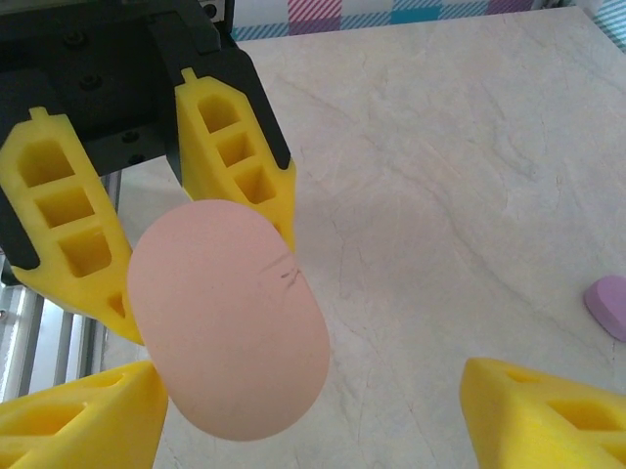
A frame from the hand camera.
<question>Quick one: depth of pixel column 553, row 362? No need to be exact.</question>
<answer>About 13 in from the camera.</answer>
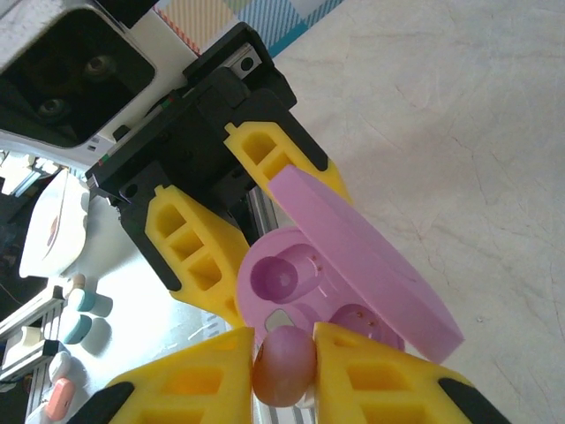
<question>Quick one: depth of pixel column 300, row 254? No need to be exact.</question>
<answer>About 4 in from the camera.</answer>
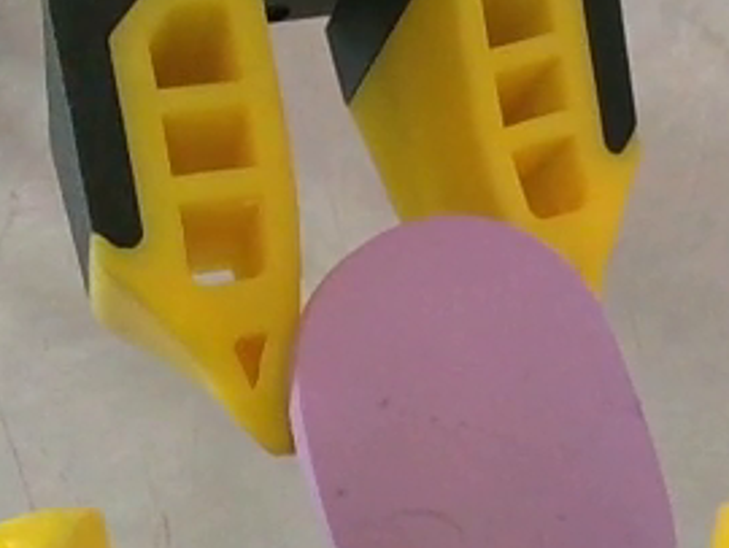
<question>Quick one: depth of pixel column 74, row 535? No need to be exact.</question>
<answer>About 3 in from the camera.</answer>
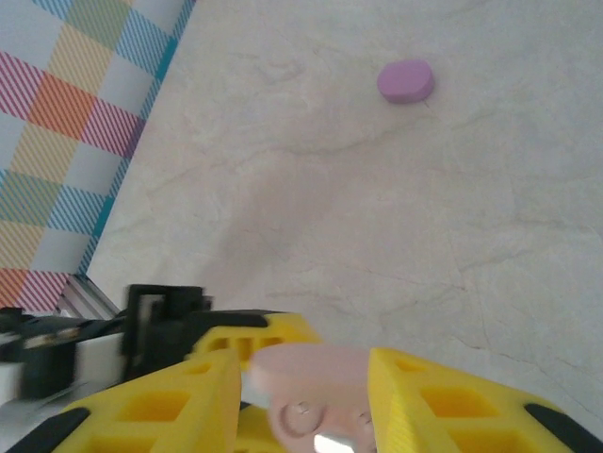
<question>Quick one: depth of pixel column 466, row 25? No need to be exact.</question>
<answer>About 16 in from the camera.</answer>
